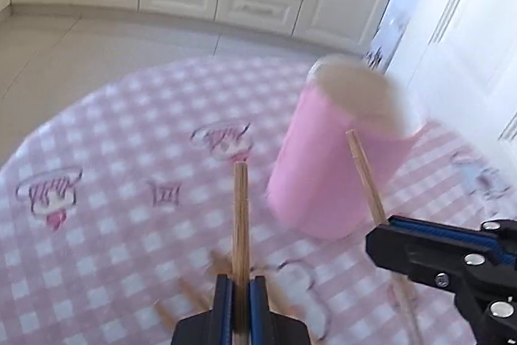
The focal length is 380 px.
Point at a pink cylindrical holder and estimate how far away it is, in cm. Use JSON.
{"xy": [315, 192], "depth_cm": 24.2}
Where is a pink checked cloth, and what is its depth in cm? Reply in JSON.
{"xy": [111, 203], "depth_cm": 26.1}
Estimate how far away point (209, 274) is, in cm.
24.2
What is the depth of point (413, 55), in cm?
79.9
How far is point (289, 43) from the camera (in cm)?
183.2
